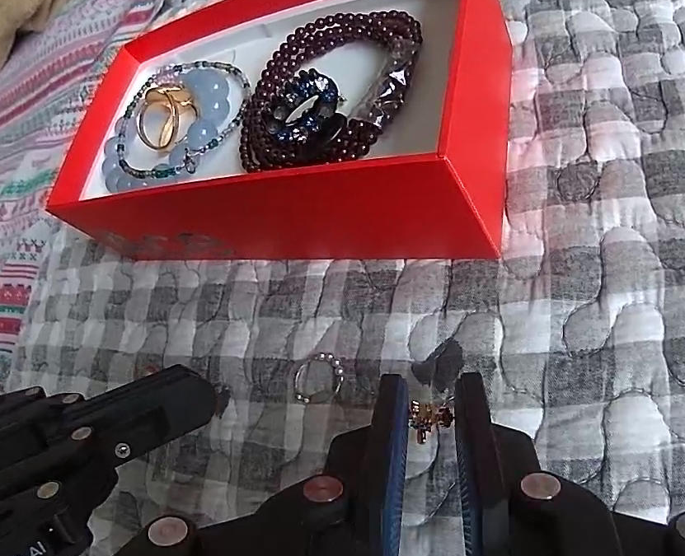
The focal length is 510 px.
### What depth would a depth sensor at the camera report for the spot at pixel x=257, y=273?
Approximately 20.0 cm.

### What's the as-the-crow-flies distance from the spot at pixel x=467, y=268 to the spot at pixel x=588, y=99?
Approximately 7.7 cm.

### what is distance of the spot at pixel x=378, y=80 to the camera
Approximately 14.5 cm.

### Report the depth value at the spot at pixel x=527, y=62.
Approximately 17.4 cm.

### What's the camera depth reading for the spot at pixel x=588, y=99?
Approximately 15.8 cm.

